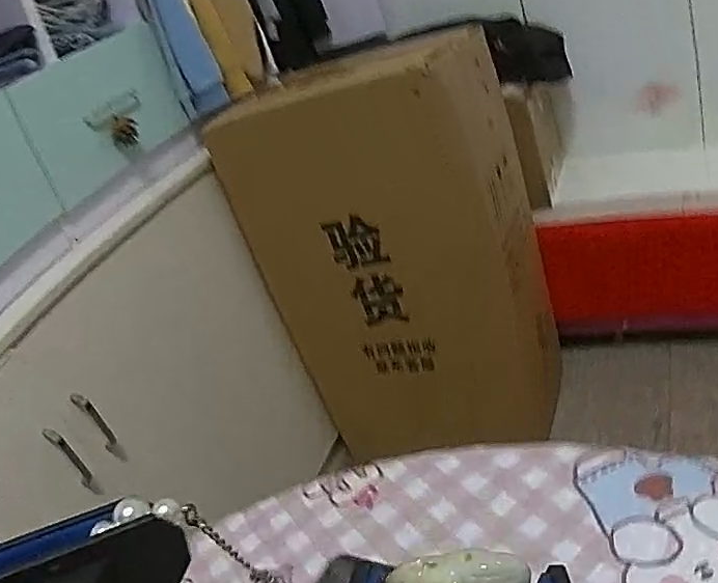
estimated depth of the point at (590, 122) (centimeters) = 152
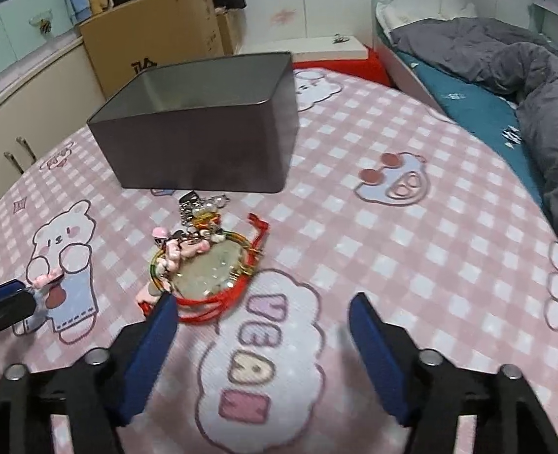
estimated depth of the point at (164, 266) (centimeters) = 17
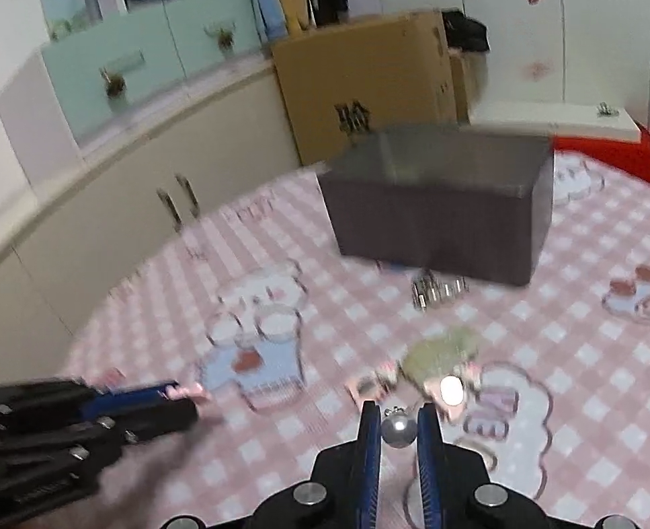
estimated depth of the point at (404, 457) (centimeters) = 17
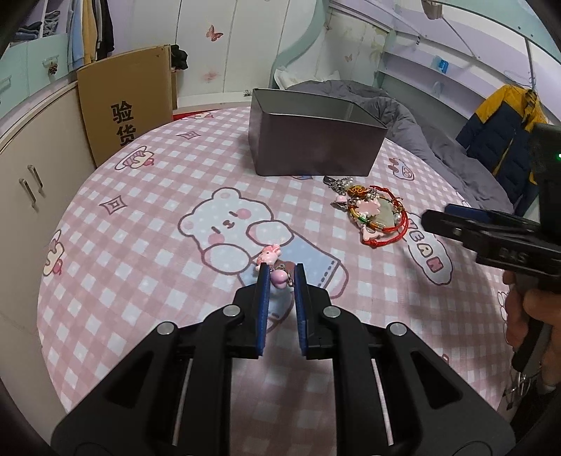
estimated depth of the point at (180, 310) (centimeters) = 11
